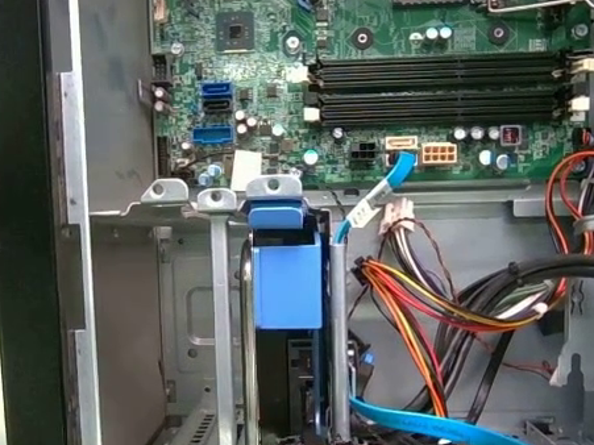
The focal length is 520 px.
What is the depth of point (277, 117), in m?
0.296
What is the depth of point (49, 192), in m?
0.149
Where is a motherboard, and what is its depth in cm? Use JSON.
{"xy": [311, 66], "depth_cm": 28.5}
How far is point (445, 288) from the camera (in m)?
0.304
